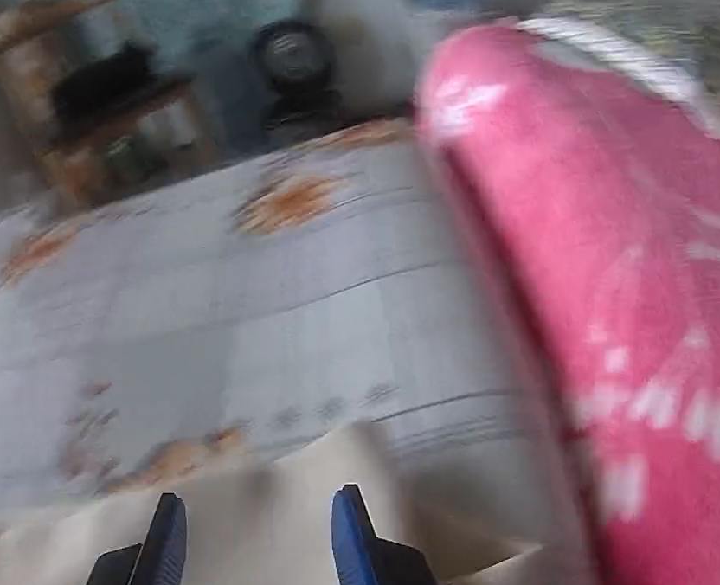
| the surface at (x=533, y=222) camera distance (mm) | 323 |
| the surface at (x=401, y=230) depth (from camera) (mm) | 344 |
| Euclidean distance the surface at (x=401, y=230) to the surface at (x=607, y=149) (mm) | 154 |
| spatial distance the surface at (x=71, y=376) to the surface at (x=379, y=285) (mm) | 205 |
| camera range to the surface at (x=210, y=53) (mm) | 1608 |
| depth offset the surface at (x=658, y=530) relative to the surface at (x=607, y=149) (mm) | -159 |
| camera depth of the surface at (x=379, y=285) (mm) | 307 |
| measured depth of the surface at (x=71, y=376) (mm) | 306 |
